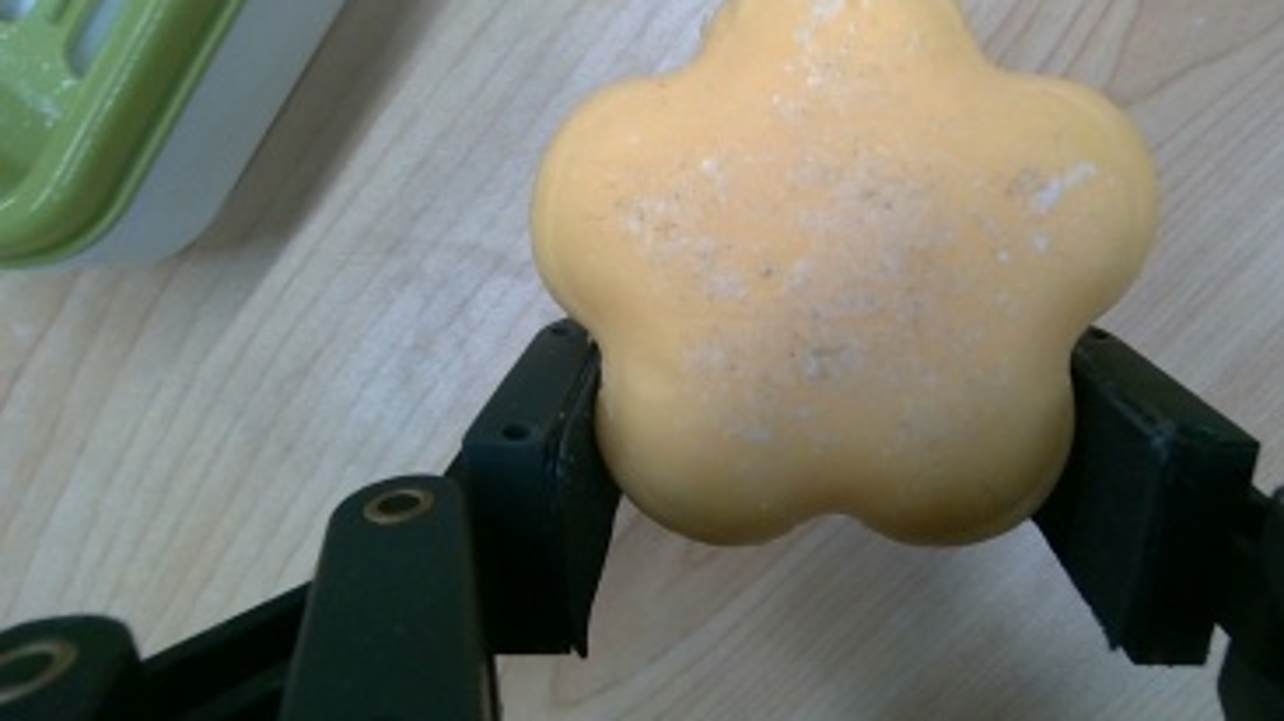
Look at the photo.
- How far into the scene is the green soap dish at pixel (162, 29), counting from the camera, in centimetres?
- It's roughly 10.0 centimetres from the lens.
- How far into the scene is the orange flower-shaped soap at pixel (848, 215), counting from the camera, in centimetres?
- It's roughly 7.1 centimetres from the lens.
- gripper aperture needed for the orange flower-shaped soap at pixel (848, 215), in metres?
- Around 0.059 metres across.
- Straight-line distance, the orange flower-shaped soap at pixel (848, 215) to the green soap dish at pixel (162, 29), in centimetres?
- About 9.6 centimetres apart.
